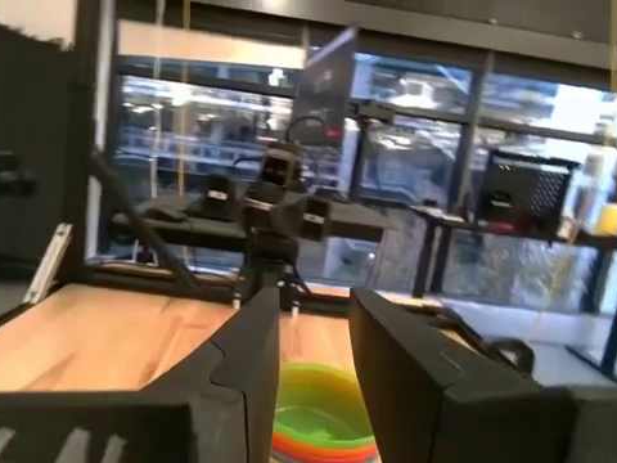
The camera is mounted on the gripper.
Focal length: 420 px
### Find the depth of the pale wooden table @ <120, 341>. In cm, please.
Around 54.8 centimeters.

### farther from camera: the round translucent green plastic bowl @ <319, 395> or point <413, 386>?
That would be the round translucent green plastic bowl @ <319, 395>.

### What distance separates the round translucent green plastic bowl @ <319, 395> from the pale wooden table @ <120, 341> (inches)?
Straight line: 12.2 inches.

